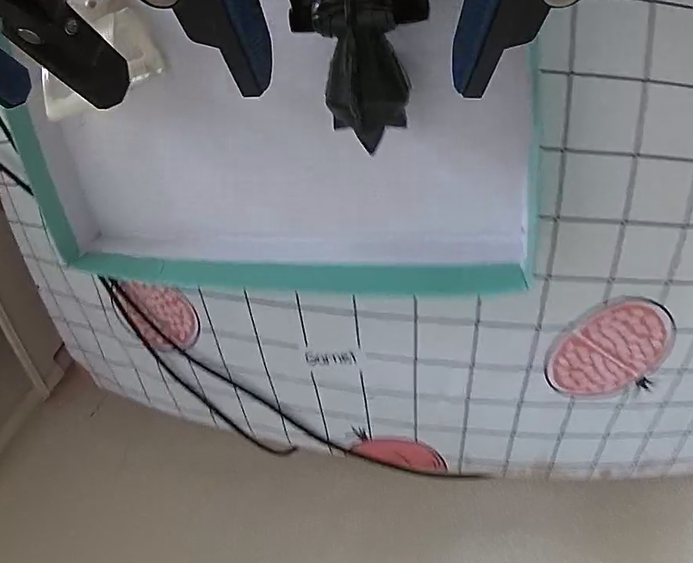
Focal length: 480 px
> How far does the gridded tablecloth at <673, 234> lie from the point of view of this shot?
roughly 0.174 meters
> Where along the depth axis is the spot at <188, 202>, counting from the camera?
roughly 0.232 meters
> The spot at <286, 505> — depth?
roughly 0.397 meters
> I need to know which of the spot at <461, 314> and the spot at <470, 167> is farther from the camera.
the spot at <461, 314>
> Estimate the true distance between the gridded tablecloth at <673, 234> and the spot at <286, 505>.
roughly 0.369 meters
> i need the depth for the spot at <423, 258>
roughly 0.204 meters
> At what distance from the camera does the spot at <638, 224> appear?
roughly 0.177 meters
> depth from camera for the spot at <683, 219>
roughly 0.168 meters
